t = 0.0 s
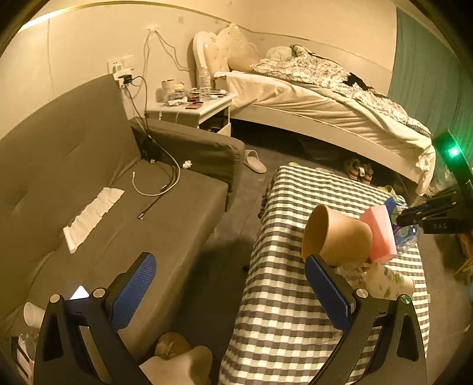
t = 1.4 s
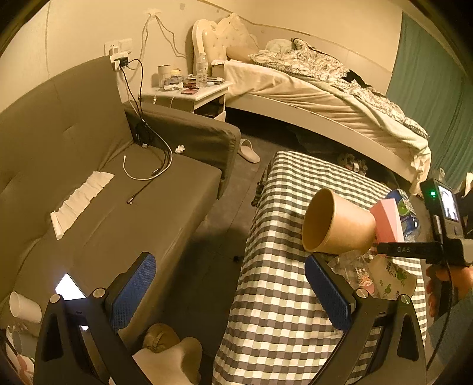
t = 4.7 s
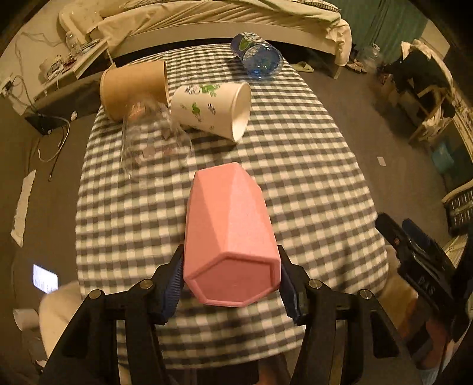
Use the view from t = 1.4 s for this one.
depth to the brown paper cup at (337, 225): 180 millimeters
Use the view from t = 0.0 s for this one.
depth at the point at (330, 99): 934 millimeters
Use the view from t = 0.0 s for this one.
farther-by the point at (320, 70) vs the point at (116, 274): 766 millimeters
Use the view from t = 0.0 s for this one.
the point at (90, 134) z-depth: 511 millimeters
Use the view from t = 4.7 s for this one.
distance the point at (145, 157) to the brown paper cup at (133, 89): 92 millimeters
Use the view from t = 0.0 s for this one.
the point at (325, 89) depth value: 946 millimeters
